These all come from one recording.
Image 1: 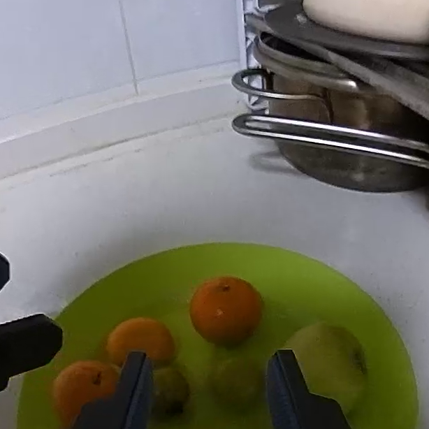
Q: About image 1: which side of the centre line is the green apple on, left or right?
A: right
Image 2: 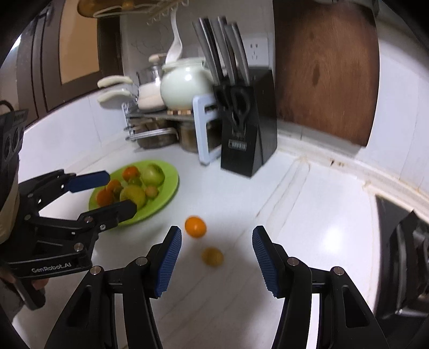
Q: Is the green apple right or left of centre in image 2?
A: left
